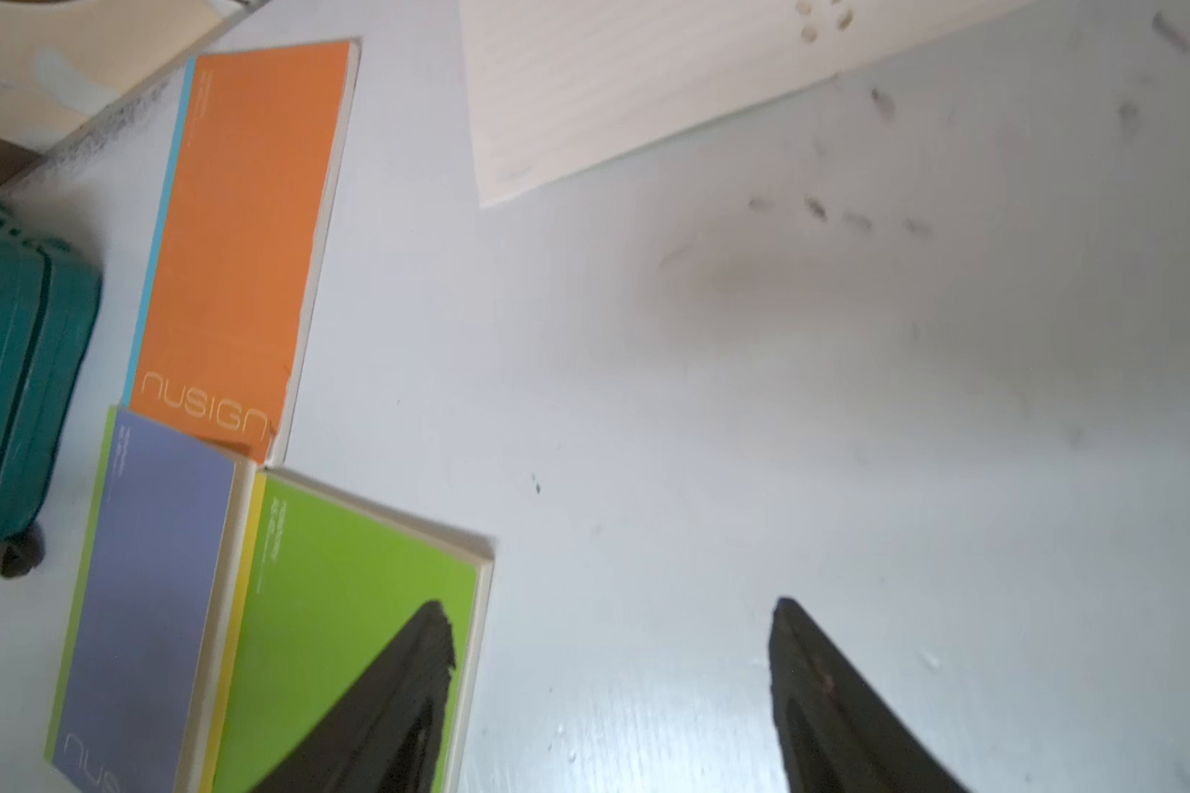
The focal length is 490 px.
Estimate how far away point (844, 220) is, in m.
0.162
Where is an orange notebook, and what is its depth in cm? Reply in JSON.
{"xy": [264, 103], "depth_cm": 28.4}
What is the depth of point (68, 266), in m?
0.331
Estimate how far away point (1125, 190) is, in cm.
13.6
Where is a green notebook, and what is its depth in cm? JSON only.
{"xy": [340, 571], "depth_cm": 23.0}
